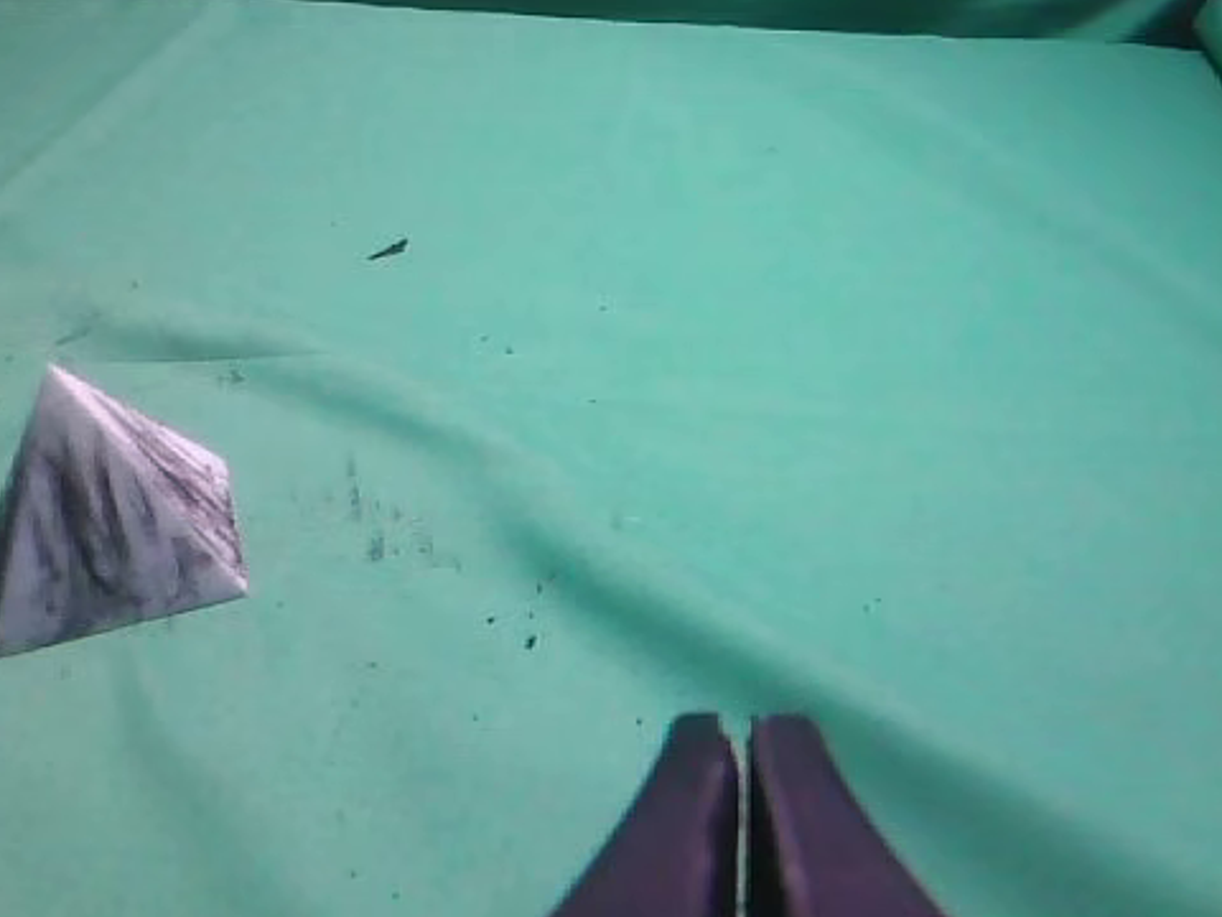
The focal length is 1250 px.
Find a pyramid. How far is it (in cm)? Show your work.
Pixel: (118, 533)
Edge pixels: (76, 378), (120, 624)
Apparent size = √((120 − 76)² + (624 − 378)²) = 250 px
Actual size ≈ 6.0 cm
Distance = focal length × actual size ÷ apparent size = 1250 × 6.0 ÷ 250 = 30.0 cm
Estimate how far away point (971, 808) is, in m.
0.27
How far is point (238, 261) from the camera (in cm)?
45.5
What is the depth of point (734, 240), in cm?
48.2
